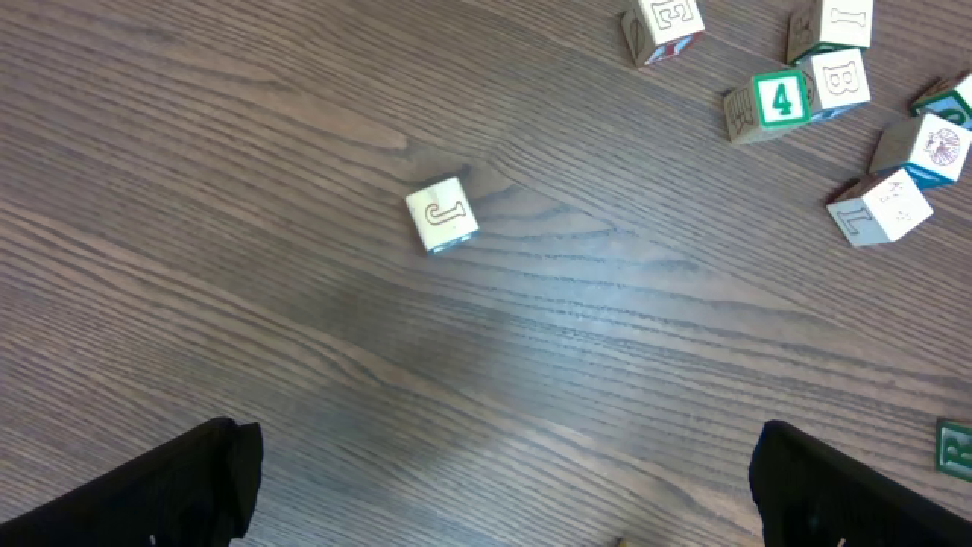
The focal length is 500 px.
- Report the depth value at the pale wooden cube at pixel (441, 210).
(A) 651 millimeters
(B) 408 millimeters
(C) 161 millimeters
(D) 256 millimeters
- D
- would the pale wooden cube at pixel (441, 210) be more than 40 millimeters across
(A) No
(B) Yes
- A
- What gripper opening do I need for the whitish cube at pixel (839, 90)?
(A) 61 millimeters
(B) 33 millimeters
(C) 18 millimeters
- B
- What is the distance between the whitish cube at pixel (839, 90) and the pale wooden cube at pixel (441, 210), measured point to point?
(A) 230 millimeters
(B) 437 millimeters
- A
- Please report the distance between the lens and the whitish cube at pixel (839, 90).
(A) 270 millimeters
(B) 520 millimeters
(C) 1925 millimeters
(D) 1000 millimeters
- A
